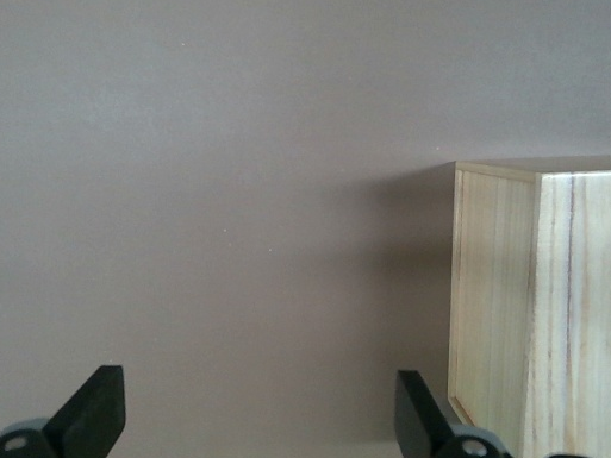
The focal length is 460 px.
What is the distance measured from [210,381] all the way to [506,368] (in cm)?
39.3

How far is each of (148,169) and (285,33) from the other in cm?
24.9

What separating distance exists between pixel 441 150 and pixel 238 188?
272 mm

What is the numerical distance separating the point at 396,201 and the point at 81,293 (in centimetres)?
44.9

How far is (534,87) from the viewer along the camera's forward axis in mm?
603

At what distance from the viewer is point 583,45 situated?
596 millimetres

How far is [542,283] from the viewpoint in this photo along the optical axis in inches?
16.88

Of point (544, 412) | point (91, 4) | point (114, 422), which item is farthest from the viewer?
point (91, 4)

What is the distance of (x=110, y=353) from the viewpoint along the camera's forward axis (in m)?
0.65

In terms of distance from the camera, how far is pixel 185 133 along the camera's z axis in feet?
1.95

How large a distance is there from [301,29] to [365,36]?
80 mm

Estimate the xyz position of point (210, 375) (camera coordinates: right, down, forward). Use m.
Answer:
(-0.137, 0.210, 0.658)

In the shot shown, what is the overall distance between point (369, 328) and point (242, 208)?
0.24 meters

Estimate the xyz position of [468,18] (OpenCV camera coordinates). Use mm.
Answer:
(206, -266, 583)

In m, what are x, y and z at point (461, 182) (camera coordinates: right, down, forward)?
(0.201, -0.060, 0.602)

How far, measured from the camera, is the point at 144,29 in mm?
568

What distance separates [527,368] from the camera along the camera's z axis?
1.474ft

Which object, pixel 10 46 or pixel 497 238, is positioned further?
pixel 10 46

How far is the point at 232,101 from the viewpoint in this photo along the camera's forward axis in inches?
23.20

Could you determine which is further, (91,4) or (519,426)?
(91,4)

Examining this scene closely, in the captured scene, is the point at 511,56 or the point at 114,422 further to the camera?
the point at 511,56

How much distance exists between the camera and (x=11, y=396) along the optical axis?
2.134 feet

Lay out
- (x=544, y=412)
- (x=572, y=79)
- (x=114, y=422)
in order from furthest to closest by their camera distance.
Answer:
(x=572, y=79) → (x=544, y=412) → (x=114, y=422)
